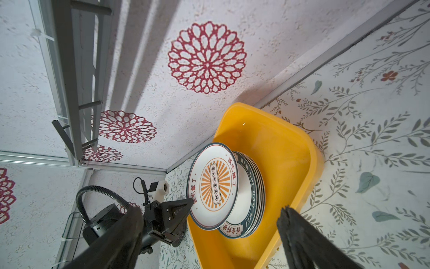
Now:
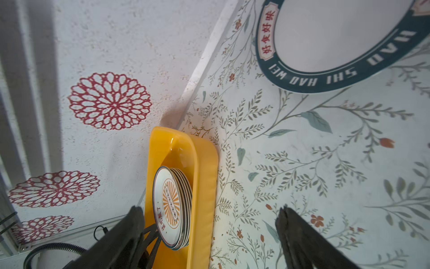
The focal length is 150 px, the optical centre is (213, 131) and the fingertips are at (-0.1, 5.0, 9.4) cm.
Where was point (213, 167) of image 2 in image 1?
[314, 180]
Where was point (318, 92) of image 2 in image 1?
out of view
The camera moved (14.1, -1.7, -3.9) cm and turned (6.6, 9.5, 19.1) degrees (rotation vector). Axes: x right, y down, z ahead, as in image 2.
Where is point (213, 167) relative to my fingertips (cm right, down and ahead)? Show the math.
Match in image 1: (314, 180)
Lens distortion: small
Corrected for the turn = (314, 180) rotated by (-6.6, -9.5, -19.1) degrees = (296, 164)
Disparity in x = 296 - 213 = 83 px
Pixels from centre = 296 - 213 = 83 px
Depth = (focal length * move right - pixels from centre * move ahead) / disparity = (150 * 14.1 - 83 * (-3.9)) / 83 = (2115 - (-323.7)) / 83 = 2438.7 / 83 = 29.4 cm
Right of the camera ~ 0.0 cm
Down from the camera ~ 6.7 cm
Offset = (right, down, depth) - fingertips = (0.0, 6.7, 29.4) - (-0.1, 5.0, 9.4) = (0.1, 1.7, 20.0) cm
Is that point where the fingertips would close? no
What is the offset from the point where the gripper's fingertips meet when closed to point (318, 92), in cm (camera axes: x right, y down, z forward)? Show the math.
Match in image 1: out of view, so can't triangulate
Estimated depth ~ 17.2 cm
Right of the camera ~ 12.0 cm
Down from the camera ~ -4.2 cm
Offset = (right, down, depth) - fingertips = (12.0, -4.2, 17.2) - (-0.1, 5.0, 9.4) = (12.1, -9.2, 7.8) cm
Is that point where the fingertips would close? no
